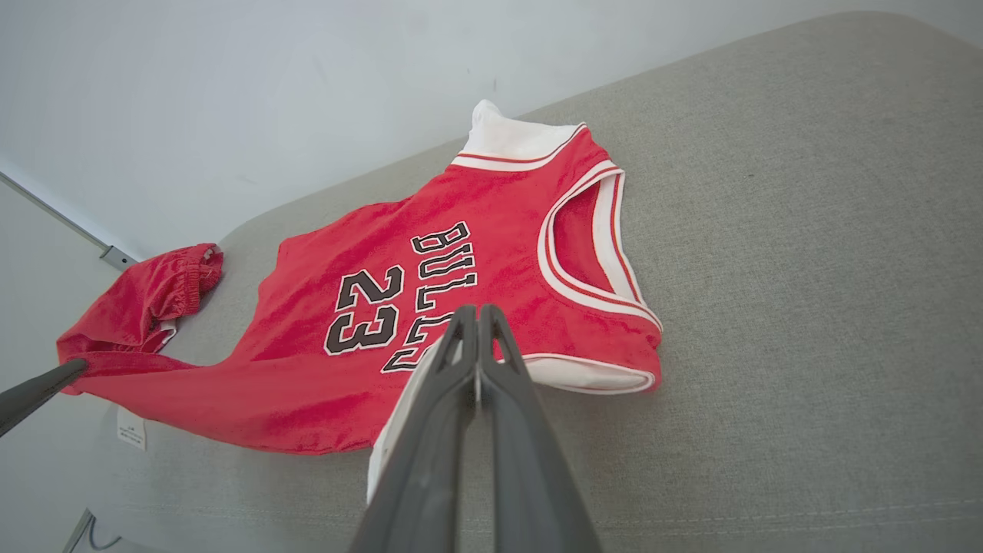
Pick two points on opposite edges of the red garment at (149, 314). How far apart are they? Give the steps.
Actual span ≈ 11.0 cm
Edge pixels: (115, 281), (171, 336)
Span in the image = √((171 - 115)² + (336 - 281)²) = 78 px
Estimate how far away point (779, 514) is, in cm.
18.2
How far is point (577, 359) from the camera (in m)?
0.21
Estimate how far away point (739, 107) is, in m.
0.33
